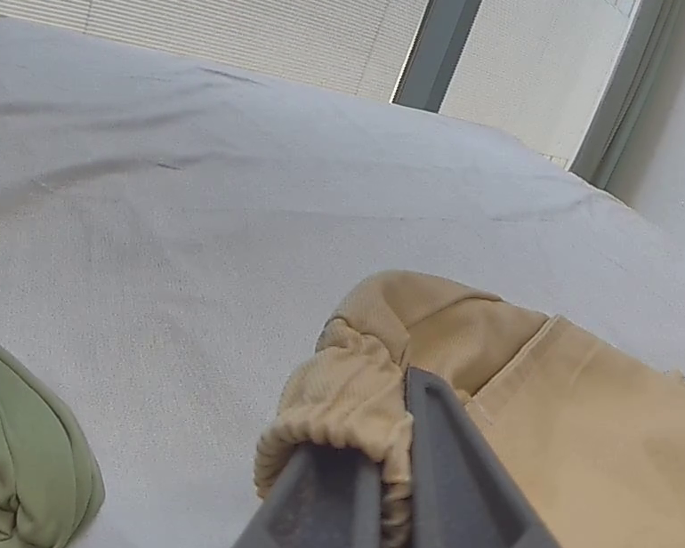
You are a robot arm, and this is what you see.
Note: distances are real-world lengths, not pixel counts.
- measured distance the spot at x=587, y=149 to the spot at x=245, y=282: 6.2 feet
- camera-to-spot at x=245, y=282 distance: 1.2 feet
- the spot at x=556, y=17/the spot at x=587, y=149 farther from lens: the spot at x=587, y=149
